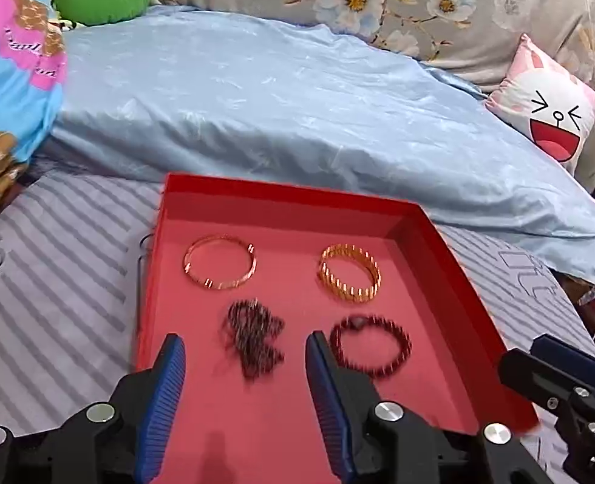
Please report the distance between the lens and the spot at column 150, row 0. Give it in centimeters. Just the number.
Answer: 89
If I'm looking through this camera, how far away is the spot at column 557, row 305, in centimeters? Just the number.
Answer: 38
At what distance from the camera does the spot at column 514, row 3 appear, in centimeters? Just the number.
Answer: 92
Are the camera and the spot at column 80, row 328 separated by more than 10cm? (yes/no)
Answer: yes
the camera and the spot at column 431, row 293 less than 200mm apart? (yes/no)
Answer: no
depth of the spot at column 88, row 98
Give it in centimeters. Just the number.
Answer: 38
